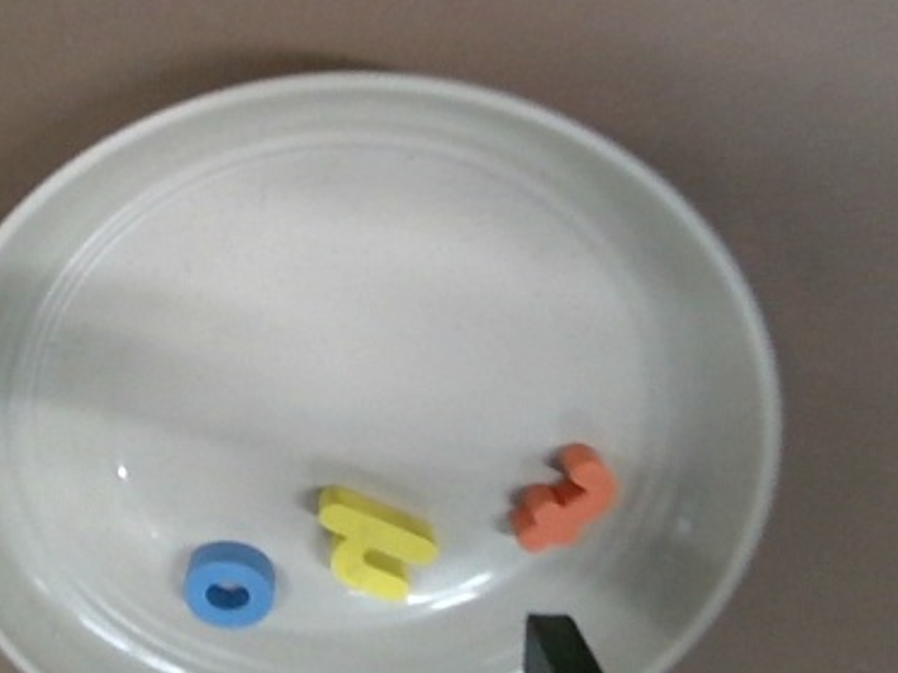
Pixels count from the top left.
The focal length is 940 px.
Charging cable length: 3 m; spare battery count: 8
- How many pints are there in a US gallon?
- 8 pints
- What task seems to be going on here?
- A gripper seems to be picking up or placing small foam-like letter or number shapes on a plate.
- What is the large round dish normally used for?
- It is normally used for holding or serving food.
- Measure how far the beige plate at pixel x=341, y=232 sits above or below the gripper's centerline in the wrist view. Roughly is fine.
- 3 inches up.
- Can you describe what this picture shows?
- A pale plate on a brownish surface holds a blue ring-like shape, a yellow h-like shape and an orange curvy shape, with a dark tip poking in at the bottom edge.
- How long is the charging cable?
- 3 m
- camera to the beige plate at pixel x=341, y=232 distance pls
Roughly is fine.
- 8 inches.
